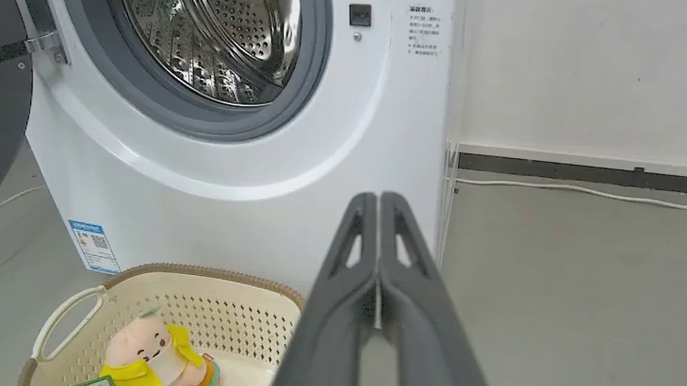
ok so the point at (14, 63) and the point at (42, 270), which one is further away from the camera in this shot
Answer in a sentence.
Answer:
Of the point at (14, 63) and the point at (42, 270), the one farther from the camera is the point at (42, 270).
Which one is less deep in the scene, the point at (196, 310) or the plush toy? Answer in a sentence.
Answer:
From the camera's viewpoint, the closer of the point at (196, 310) and the plush toy is the plush toy.
